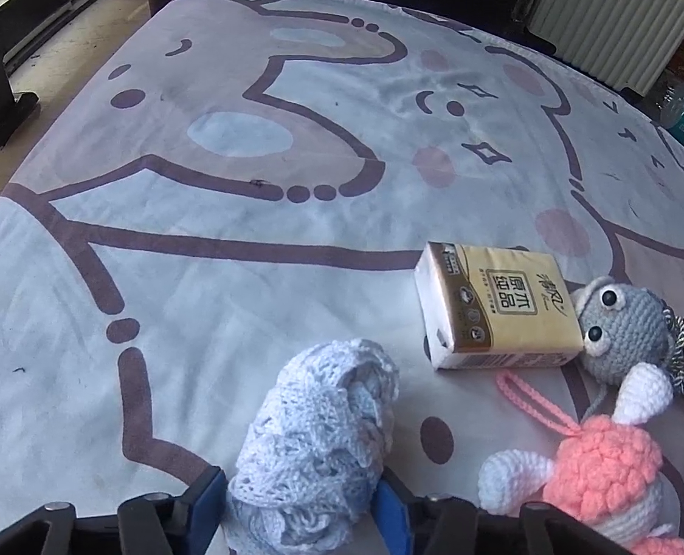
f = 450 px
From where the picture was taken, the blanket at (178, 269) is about 7.9 in away.
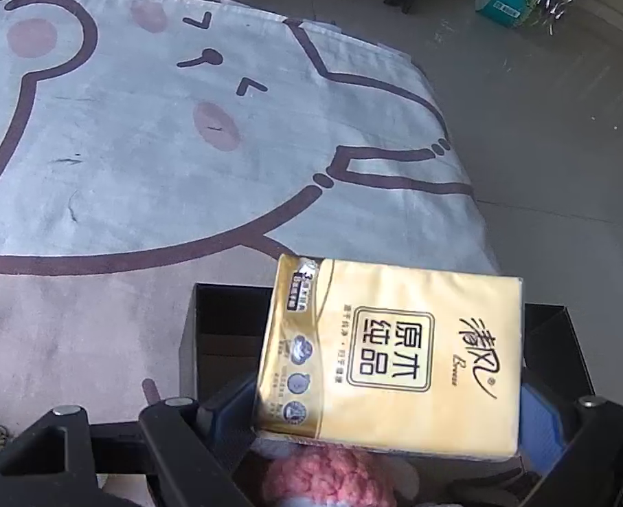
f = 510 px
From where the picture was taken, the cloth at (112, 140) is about 12.0 in away.
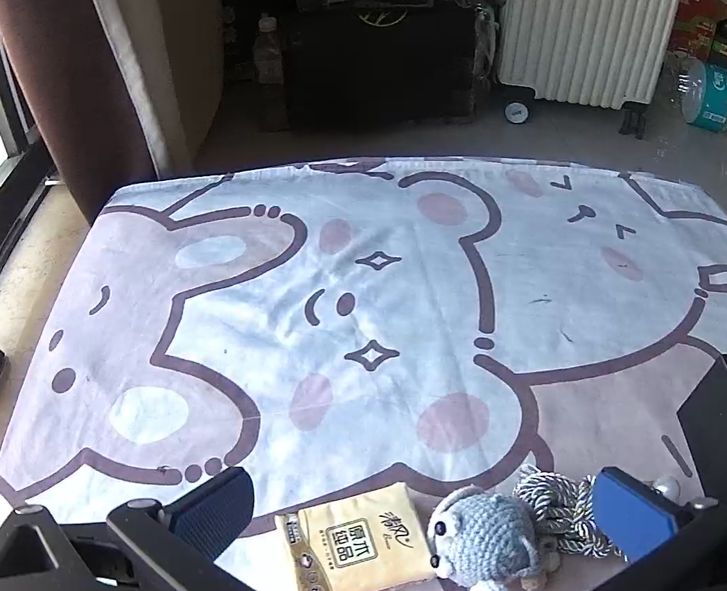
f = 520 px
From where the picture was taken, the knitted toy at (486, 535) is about 8.7 in away.
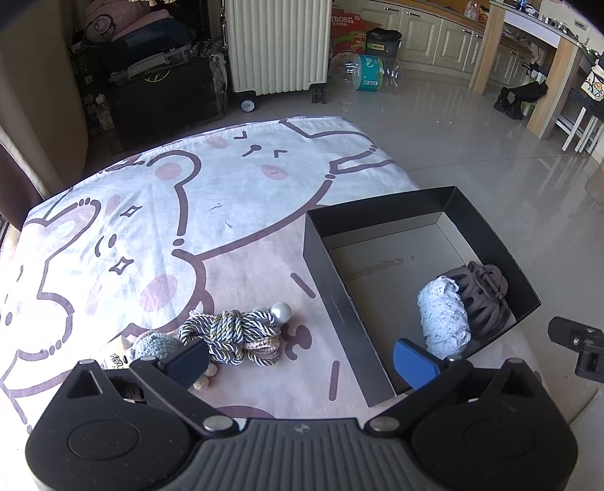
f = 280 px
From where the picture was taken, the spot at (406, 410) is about 2.5 in away.
